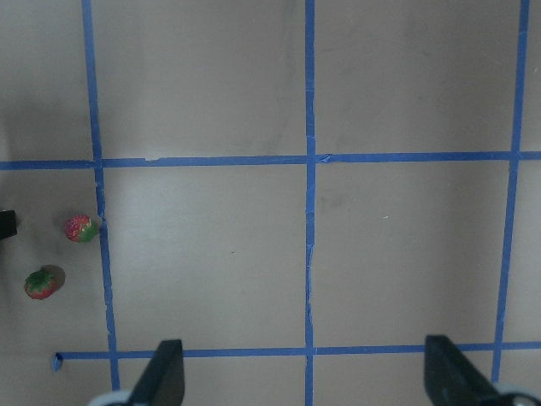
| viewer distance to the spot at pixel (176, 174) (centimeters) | 46.1 |
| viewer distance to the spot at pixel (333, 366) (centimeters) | 49.7 |
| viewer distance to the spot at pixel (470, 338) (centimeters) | 49.4 |
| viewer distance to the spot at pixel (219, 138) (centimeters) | 45.5 |
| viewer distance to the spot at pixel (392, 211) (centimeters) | 46.9 |
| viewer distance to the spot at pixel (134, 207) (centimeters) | 46.6 |
